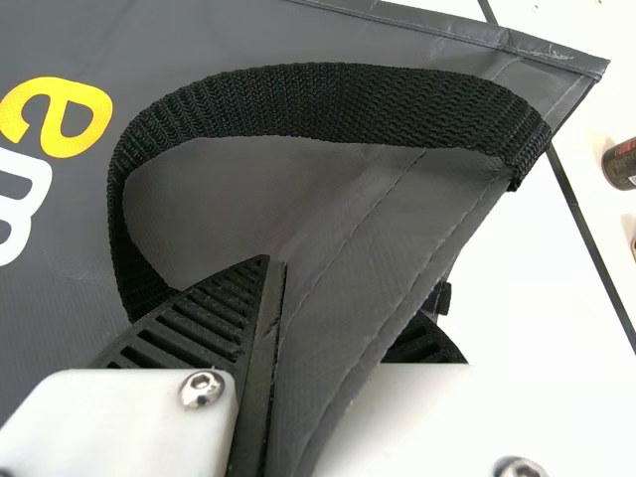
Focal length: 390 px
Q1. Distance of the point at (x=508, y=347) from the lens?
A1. 0.400 m

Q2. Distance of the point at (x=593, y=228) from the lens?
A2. 0.471 m

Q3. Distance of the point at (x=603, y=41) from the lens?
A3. 0.562 m

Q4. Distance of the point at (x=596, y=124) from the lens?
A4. 0.513 m

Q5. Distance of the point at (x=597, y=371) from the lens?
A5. 0.426 m

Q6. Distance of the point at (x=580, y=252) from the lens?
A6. 0.456 m

